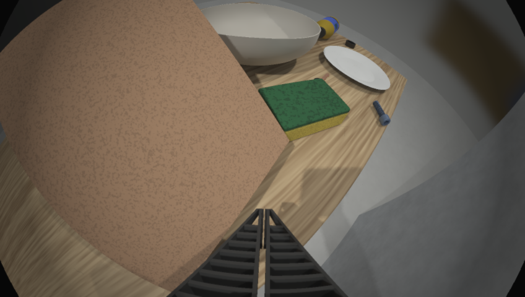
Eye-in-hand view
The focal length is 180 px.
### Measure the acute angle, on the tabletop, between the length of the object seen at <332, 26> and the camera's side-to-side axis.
60 degrees

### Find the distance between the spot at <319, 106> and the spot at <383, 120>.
131 millimetres

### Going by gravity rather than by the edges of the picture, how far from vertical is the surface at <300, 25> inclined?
16 degrees

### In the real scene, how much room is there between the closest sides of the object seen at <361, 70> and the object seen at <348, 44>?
57 millimetres

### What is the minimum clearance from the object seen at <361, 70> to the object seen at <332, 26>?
39 millimetres

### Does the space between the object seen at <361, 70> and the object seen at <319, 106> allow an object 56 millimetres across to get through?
yes

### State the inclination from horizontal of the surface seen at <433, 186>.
90 degrees

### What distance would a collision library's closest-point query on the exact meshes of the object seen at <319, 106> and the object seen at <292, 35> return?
44 millimetres

